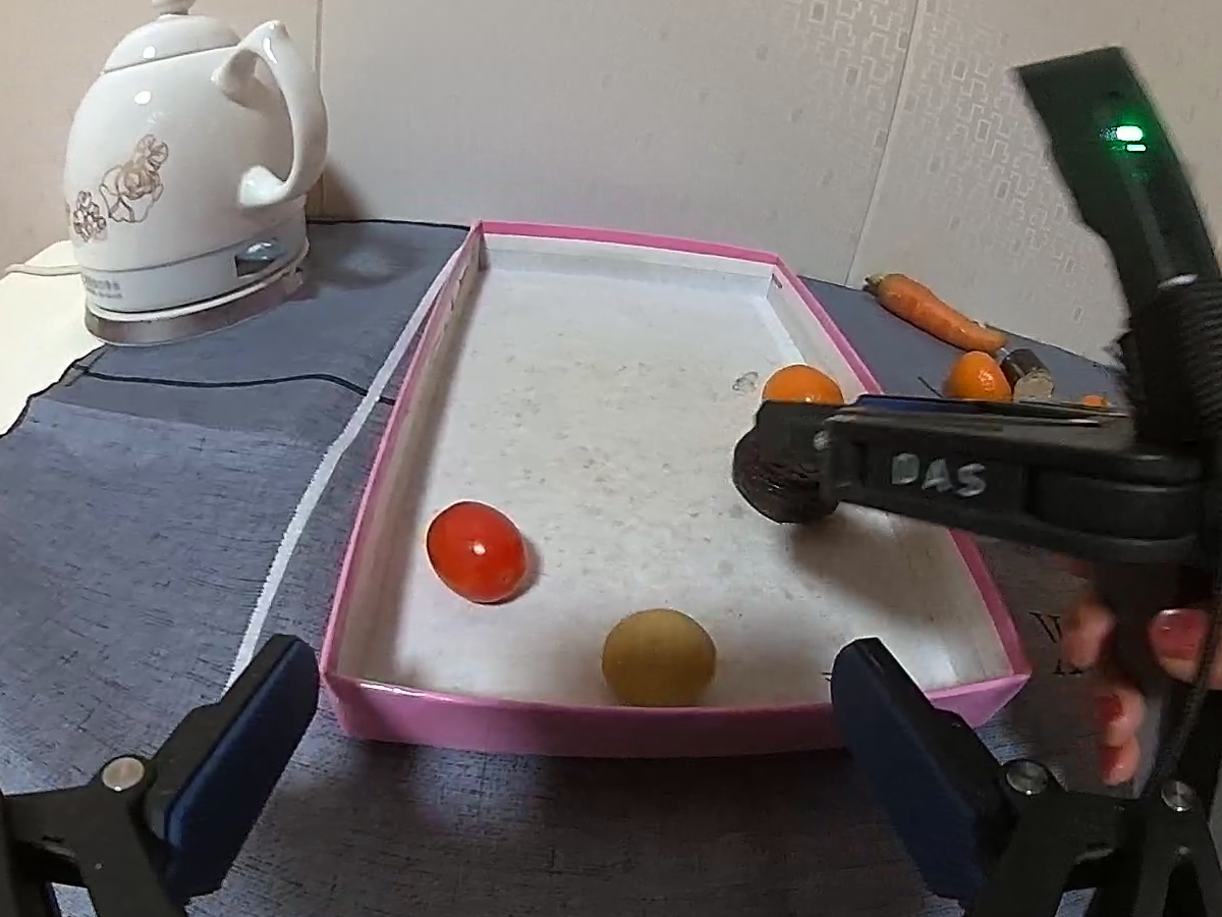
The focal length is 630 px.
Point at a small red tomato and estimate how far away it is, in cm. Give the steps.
Location: (475, 548)
Opposite edges: (439, 514), (517, 591)
Size in pixels = √((517 − 439)² + (591 − 514)²) = 110 px
Physical size ≈ 3.1 cm
Depth = focal length × physical size / size in pixels = 630 × 3.1 / 110 = 17.8 cm
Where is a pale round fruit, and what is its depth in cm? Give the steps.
Location: (656, 654)
Opposite edges: (602, 657), (716, 657)
Size in pixels = 716 − 602 = 114 px
Physical size ≈ 2.9 cm
Depth = focal length × physical size / size in pixels = 630 × 2.9 / 114 = 16.0 cm
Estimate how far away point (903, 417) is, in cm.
12.0
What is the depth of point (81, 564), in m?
0.164
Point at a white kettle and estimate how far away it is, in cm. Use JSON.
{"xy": [198, 135], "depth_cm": 23.4}
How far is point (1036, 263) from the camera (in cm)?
38.3
